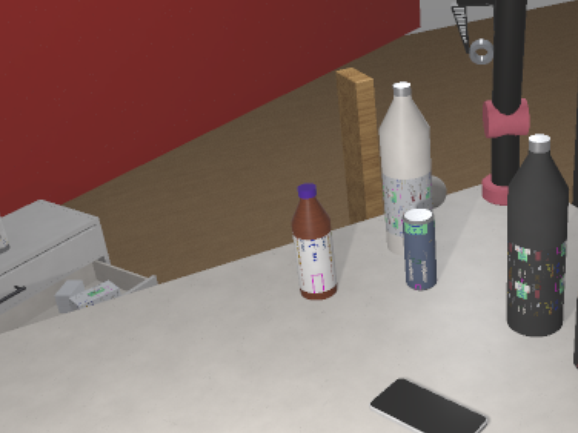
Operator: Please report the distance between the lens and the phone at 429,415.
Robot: 1.07 m
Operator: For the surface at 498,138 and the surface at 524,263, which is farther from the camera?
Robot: The surface at 498,138
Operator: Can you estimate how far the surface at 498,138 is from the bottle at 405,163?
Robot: 0.28 m
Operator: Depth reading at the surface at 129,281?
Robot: 2.59 m
